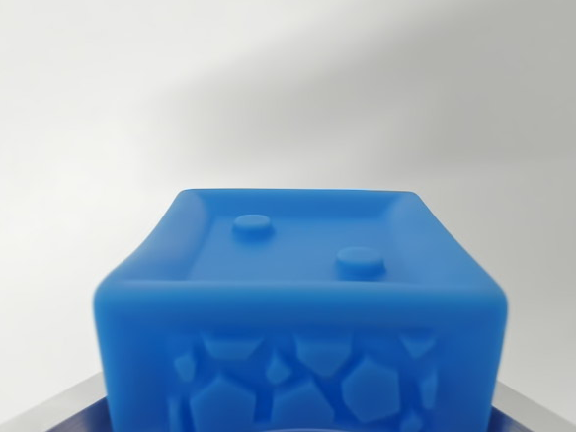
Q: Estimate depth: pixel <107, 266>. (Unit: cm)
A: ~24.1 cm.
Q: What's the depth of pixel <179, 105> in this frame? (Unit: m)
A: ~0.217 m.
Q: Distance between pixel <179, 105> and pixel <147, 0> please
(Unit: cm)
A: ~4.2 cm.
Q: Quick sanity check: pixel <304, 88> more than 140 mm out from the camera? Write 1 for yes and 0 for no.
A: 1
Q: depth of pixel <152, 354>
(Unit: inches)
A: ~2.8 in.
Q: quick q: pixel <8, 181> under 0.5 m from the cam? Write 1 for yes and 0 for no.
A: 1
